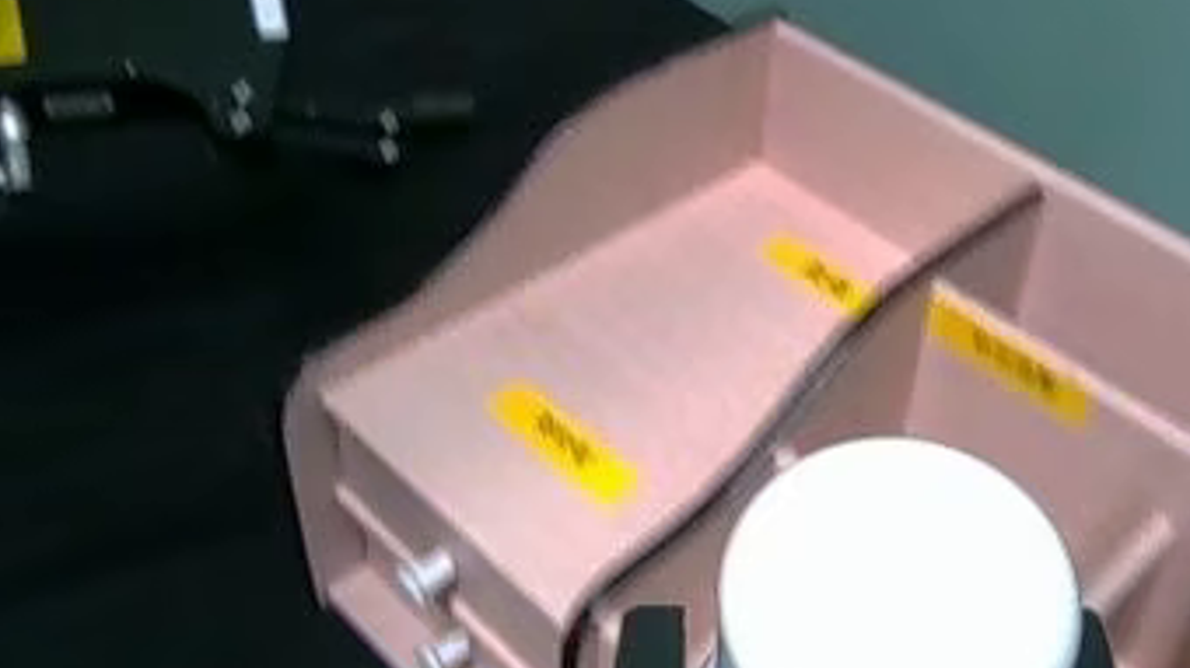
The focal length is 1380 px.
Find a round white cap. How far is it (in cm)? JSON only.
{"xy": [894, 582], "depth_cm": 12.8}
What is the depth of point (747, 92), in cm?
45.0
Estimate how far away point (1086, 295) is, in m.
0.398
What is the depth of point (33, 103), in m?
0.387
